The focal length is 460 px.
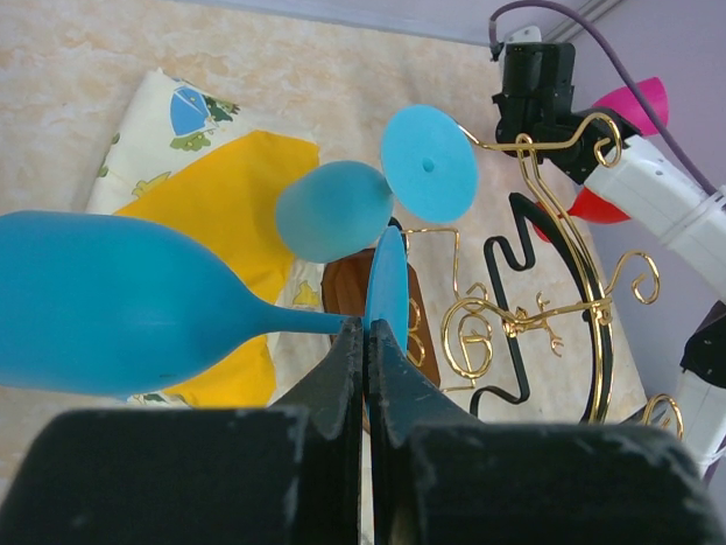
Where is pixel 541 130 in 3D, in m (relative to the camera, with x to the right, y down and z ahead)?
(0.189, -0.151, 0.478)

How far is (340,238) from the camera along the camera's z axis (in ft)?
1.181

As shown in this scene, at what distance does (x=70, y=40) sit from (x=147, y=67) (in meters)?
0.071

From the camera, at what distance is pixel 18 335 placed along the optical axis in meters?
0.164

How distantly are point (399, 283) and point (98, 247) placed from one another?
0.117 metres

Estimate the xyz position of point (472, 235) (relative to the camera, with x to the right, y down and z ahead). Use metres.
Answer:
(0.165, -0.056, 0.684)

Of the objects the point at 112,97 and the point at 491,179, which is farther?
the point at 491,179

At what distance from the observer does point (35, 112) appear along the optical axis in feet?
1.391

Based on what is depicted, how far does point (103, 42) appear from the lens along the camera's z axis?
47.1cm

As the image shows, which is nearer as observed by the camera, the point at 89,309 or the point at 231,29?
the point at 89,309

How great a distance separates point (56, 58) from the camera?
0.445 meters

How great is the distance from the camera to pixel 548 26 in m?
0.856

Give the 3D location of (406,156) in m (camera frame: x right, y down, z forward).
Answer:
(0.026, -0.069, 0.273)

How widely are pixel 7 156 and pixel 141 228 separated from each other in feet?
1.069

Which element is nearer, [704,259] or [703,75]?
[704,259]

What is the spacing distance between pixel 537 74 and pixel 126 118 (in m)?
0.421

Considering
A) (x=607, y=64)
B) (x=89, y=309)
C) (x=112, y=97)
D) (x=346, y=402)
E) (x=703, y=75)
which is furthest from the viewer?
(x=607, y=64)

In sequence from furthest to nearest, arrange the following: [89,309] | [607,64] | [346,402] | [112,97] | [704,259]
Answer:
[607,64] → [112,97] → [704,259] → [89,309] → [346,402]

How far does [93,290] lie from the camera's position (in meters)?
0.165

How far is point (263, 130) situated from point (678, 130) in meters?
0.692

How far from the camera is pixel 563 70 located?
47.5 centimetres

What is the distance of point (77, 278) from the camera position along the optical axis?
166 mm

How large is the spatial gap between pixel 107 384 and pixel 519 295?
632mm
